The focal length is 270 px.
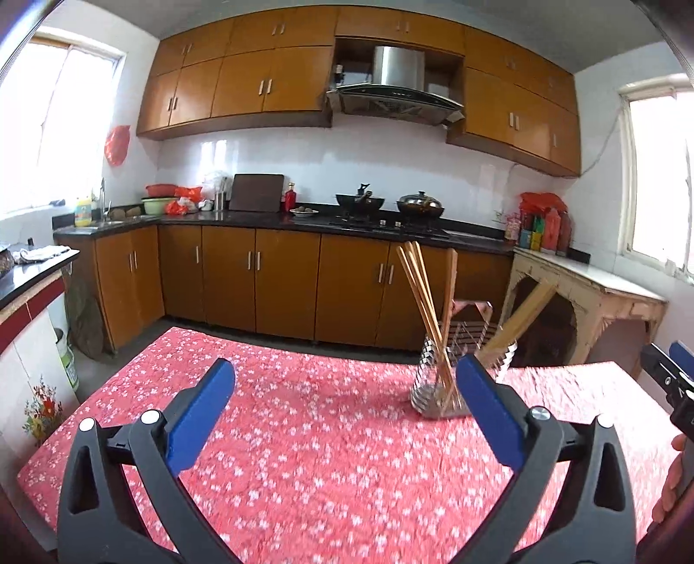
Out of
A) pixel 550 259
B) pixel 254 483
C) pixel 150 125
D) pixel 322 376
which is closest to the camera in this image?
pixel 254 483

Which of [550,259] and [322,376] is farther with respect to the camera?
[550,259]

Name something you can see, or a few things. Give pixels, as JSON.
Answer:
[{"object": "holder", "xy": [451, 373]}]

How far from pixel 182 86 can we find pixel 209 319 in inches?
71.31

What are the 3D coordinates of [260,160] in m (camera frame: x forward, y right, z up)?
(1.886, -0.682, 0.960)

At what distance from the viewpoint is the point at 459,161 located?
1.807 metres

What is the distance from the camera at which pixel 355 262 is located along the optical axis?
4.886ft

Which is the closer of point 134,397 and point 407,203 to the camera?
point 134,397

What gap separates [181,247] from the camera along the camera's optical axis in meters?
1.506

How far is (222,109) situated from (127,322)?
1.546 meters

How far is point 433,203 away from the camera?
1.570 m

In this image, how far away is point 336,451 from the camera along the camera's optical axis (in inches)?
11.51

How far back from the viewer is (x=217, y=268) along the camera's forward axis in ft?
5.032

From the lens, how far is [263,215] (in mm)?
1727

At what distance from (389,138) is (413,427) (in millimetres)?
1958

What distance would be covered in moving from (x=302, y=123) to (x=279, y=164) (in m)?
0.367

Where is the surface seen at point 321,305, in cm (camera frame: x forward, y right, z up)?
(157.5, -14.6, -14.0)

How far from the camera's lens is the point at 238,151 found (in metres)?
1.867
